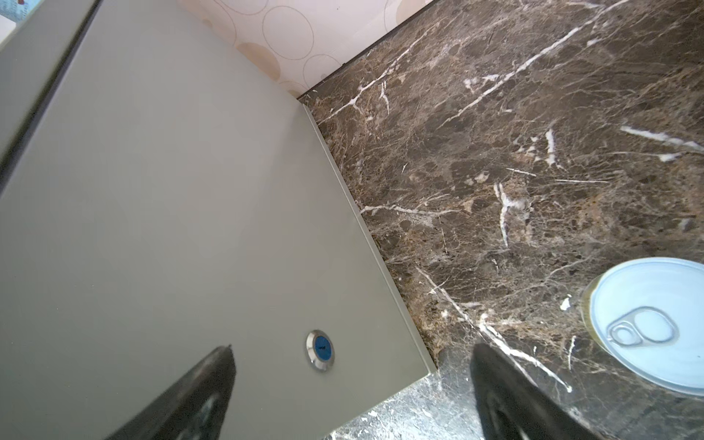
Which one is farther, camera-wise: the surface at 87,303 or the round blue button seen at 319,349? round blue button seen at 319,349
